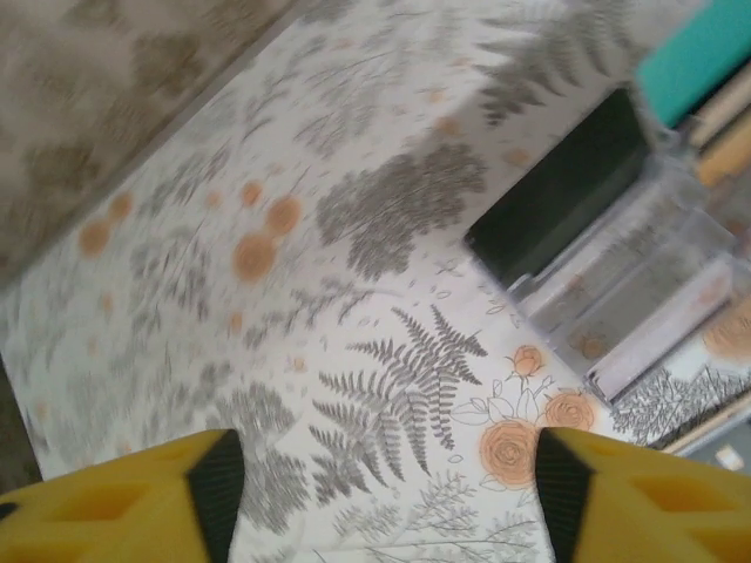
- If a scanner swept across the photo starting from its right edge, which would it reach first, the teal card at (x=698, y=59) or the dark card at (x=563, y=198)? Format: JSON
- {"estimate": "the teal card"}
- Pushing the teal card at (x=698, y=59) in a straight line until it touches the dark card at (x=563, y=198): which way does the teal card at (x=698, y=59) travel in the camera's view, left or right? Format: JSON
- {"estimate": "left"}
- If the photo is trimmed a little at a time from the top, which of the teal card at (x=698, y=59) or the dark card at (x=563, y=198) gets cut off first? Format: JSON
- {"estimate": "the teal card"}
